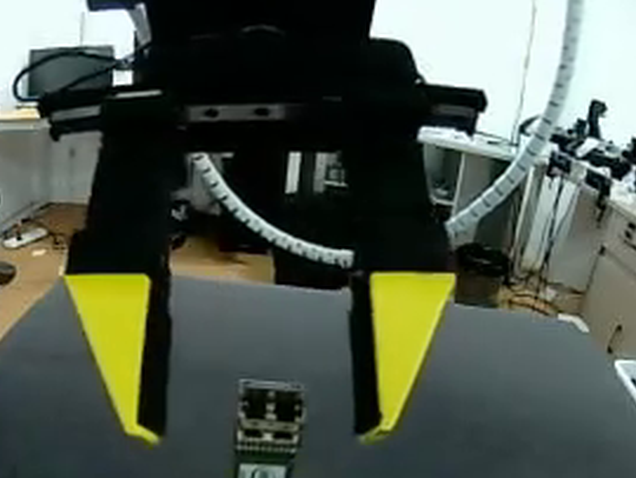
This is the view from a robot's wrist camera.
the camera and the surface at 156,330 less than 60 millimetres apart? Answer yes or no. No
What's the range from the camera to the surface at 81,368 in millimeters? 393
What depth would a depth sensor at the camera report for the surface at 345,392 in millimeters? 422
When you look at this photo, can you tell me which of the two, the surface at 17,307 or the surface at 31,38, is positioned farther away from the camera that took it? surface at 31,38
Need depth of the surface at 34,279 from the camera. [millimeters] 2091
